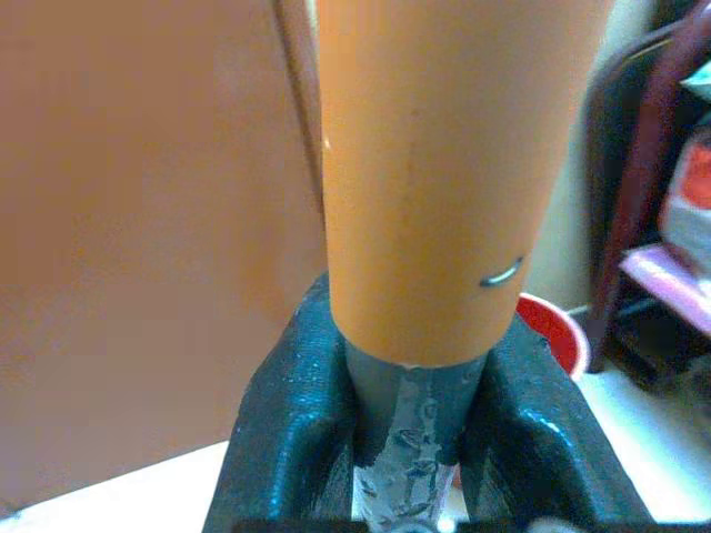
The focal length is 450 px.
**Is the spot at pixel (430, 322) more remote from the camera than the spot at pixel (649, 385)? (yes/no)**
no

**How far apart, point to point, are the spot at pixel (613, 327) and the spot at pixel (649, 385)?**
about 13.0 cm

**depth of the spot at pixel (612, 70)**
about 68.7 cm

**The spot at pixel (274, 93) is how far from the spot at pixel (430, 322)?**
about 61.9 cm

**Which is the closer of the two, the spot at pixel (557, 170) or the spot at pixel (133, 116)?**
the spot at pixel (557, 170)

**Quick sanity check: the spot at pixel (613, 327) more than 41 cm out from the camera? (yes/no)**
yes

